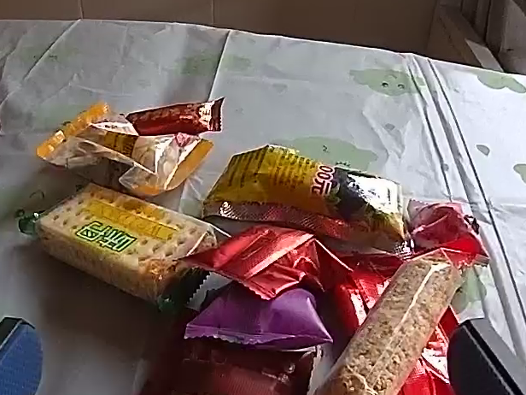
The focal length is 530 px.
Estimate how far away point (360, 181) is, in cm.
28.1
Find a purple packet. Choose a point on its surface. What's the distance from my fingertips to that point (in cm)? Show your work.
Where the fingertips would meet: at (246, 314), depth ~ 12.9 cm
Purple packet: at (285, 321), depth ~ 20.2 cm
Ahead = object depth - fingertip depth = 20.2 - 12.9 = 7.3 cm
Right of the fingertips ~ 1.6 cm
Down from the fingertips ~ 2.4 cm
Total distance = sqrt(ahead**2 + right**2 + down**2) = sqrt(7.3**2 + 1.6**2 + 2.4**2) = 7.8 cm
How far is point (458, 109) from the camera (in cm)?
41.6
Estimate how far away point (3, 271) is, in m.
0.259
